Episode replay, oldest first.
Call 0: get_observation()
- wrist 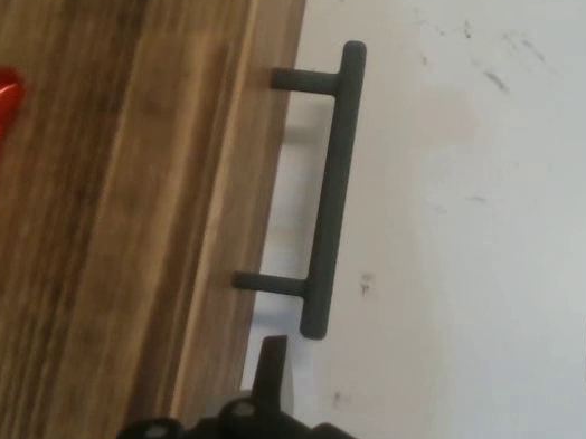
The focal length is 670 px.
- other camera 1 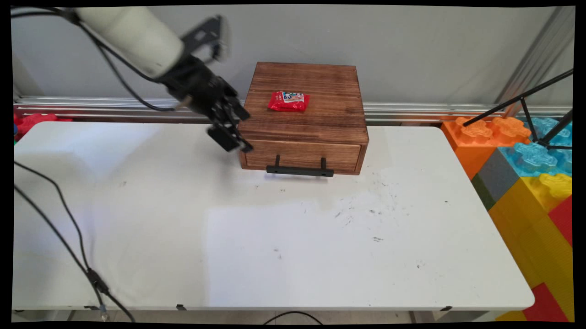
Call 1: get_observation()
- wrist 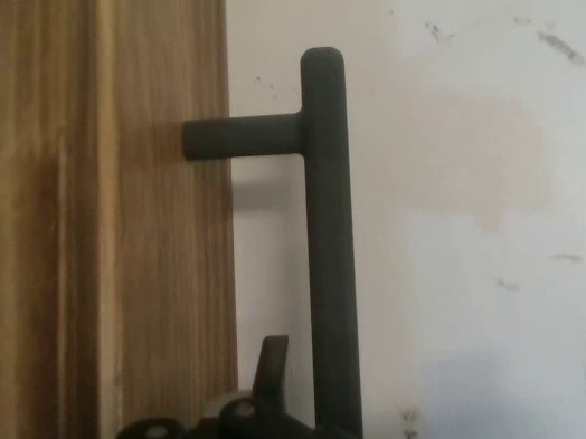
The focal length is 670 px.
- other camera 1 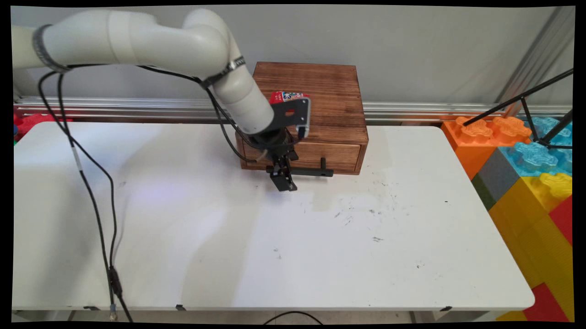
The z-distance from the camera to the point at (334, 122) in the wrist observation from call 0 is 40 cm.
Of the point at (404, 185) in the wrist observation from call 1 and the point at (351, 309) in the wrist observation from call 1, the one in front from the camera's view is the point at (351, 309) in the wrist observation from call 1.
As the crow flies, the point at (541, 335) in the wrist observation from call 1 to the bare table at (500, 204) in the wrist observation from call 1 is 6 cm.
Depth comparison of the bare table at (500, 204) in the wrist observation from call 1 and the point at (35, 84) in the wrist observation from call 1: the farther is the bare table at (500, 204) in the wrist observation from call 1.
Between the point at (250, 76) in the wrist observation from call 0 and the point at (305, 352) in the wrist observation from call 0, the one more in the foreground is the point at (250, 76) in the wrist observation from call 0.
